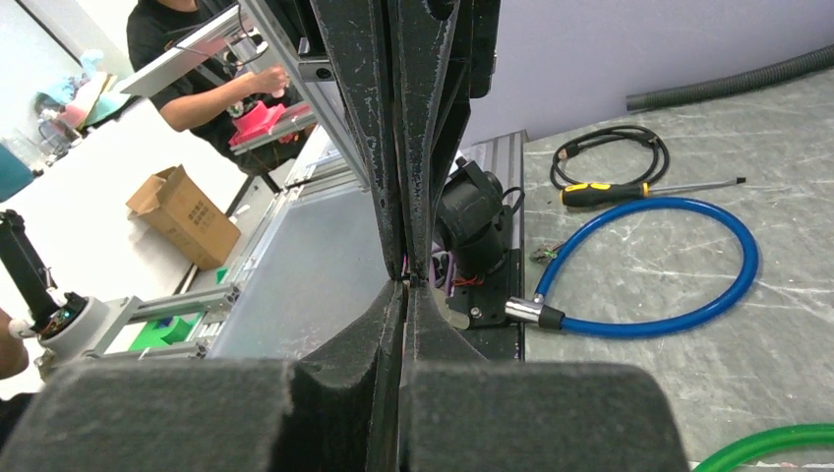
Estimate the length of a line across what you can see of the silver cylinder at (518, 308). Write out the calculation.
Physical size ≈ 3.8 cm
Opposite edges: (505, 304), (539, 315)
Apparent size = √((539 - 505)² + (315 - 304)²) = 36 px
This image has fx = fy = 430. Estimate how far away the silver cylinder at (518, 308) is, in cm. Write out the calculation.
Depth = focal length · physical size / apparent size = 430 · 3.8 / 36 = 45.4 cm
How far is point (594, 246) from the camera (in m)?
0.503
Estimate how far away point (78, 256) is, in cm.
215.4
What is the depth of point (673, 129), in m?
0.588
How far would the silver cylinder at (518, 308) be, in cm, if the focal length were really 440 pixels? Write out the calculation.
Depth = focal length · physical size / apparent size = 440 · 3.8 / 36 = 46.4 cm
